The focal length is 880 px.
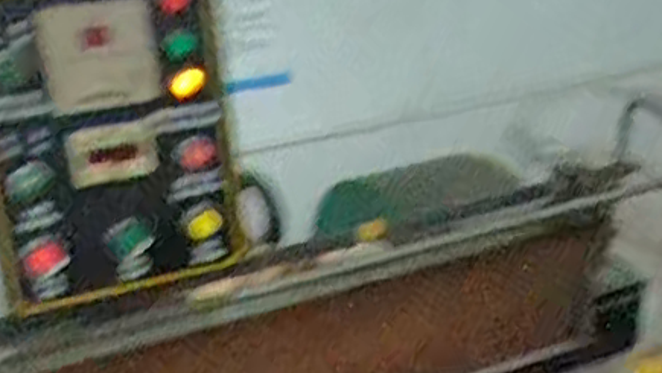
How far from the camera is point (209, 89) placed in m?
0.68

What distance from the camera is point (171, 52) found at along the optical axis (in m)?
0.66

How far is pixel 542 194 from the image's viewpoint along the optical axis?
3.369 feet

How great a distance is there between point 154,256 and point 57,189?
92mm

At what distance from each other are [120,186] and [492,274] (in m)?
0.58

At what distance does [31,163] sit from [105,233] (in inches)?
3.05

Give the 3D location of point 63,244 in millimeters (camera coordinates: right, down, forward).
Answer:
(-199, 43, 655)

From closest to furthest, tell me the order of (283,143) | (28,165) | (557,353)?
(28,165) → (557,353) → (283,143)

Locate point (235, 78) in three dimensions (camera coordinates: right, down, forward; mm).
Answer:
(-304, -342, 2767)

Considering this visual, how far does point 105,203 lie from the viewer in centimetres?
66.7

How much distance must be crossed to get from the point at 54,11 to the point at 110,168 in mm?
123

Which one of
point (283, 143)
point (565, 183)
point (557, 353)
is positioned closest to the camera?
point (565, 183)

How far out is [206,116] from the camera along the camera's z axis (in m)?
0.68

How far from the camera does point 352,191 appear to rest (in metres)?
1.43

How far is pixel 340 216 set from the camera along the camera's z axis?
58.81 inches

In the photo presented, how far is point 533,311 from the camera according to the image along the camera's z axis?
1.16 m

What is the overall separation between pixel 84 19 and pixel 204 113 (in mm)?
116

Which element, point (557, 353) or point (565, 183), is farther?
point (557, 353)

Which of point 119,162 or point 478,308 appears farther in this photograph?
point 478,308

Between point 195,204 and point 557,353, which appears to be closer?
point 195,204

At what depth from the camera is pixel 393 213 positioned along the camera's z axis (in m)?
1.36

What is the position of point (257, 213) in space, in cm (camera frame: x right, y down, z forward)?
(-9.1, 3.4, 108.8)
